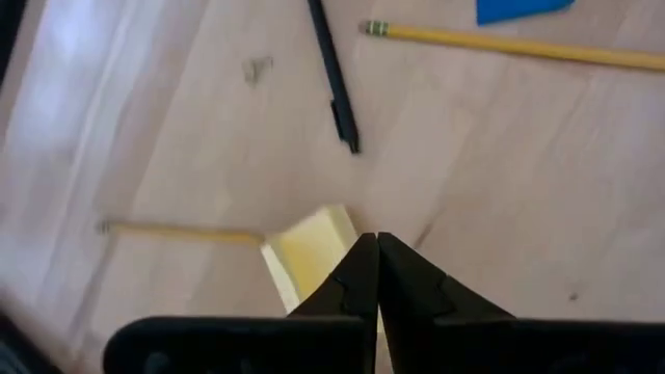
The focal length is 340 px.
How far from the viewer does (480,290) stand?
20.7 cm

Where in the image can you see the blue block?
(520, 8)

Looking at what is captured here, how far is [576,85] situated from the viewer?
0.637 ft

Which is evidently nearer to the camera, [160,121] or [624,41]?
[624,41]

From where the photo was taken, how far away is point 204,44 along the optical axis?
0.280m

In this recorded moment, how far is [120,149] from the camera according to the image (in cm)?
30.7

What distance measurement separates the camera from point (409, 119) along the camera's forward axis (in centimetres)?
22.4

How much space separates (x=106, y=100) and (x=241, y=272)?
0.214m

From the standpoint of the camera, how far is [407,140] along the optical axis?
224 mm

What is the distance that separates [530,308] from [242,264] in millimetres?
199

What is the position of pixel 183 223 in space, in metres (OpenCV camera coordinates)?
(-0.128, 0.028, 0.281)

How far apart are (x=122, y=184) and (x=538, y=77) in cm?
34.0

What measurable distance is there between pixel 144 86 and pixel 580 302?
0.366 m

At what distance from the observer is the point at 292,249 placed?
0.701 ft

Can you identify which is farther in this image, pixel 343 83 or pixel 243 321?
pixel 343 83

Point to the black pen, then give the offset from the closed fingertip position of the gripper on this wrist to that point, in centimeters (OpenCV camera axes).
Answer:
(331, 72), offset (-1.3, -10.3, 12.9)

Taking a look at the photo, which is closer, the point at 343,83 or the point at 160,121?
the point at 343,83

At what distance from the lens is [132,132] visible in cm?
30.3

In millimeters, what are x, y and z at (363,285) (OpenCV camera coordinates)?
(6, 20, 70)
